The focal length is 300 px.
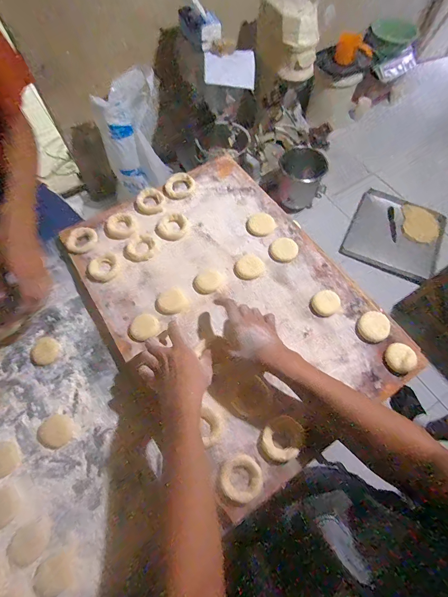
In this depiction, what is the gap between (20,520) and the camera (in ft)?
1.430

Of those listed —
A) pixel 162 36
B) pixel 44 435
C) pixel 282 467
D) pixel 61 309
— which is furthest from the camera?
pixel 162 36

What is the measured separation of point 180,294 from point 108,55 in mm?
1478

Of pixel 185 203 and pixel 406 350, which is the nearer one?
pixel 406 350

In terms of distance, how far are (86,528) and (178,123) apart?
1.723m

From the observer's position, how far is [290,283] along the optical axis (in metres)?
0.580

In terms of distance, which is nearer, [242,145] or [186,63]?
[186,63]

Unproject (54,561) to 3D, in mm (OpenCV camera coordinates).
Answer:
(-236, 367, 417)

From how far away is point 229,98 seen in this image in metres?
1.410

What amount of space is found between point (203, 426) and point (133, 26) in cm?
168.3

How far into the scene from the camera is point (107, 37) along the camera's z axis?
1.363 m

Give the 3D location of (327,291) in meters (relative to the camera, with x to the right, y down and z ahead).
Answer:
(0.195, -0.013, 0.562)

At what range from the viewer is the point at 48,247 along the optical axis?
0.618 meters

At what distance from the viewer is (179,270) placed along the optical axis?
593 millimetres

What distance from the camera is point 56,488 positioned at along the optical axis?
455mm

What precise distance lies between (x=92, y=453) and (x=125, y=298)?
264 millimetres

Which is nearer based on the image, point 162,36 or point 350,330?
point 350,330

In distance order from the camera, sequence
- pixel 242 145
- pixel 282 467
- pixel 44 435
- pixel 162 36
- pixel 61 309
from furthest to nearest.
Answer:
pixel 242 145 > pixel 162 36 > pixel 61 309 > pixel 44 435 > pixel 282 467

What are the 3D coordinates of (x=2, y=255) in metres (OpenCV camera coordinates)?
(-0.413, -0.079, 0.560)

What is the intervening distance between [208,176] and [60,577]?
29.63 inches

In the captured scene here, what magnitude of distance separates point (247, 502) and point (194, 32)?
1.663 metres

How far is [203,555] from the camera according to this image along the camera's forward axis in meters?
0.354

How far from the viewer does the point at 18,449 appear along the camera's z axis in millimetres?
477
